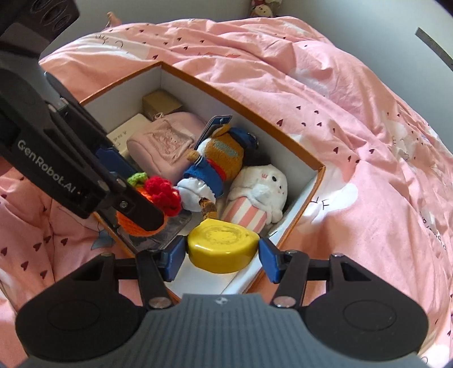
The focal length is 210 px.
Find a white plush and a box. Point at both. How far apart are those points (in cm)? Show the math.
White plush: at (254, 183), depth ≈ 25.7 cm
Box: at (115, 104), depth ≈ 27.0 cm
Difference in the image plane ≈ 23.3 cm
Depth difference = 27.0 - 25.7 = 1.3 cm
Total distance = sqrt(difference in the image plane^2 + depth difference^2) = sqrt(23.3^2 + 1.3^2) = 23.3 cm
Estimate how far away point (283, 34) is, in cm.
66.2
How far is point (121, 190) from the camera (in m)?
0.11
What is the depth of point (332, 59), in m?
0.45
